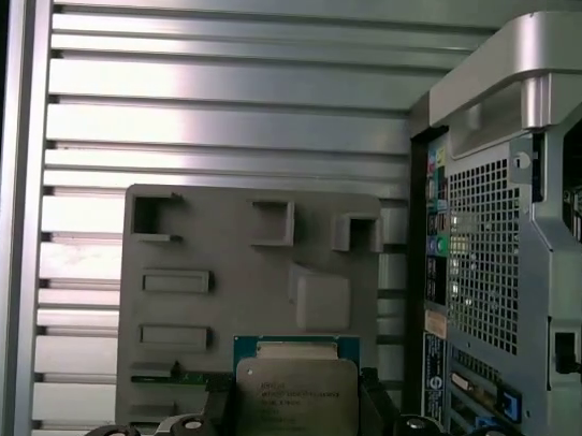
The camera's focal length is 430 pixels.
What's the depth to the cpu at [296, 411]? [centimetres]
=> ~14.7 centimetres.
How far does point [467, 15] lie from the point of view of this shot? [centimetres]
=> ~39.4 centimetres.
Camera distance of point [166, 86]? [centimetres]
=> ~36.7 centimetres.
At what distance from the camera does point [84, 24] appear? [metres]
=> ~0.364 metres.
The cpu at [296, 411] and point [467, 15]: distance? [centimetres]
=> ~38.6 centimetres.
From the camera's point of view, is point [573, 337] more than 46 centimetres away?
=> No.
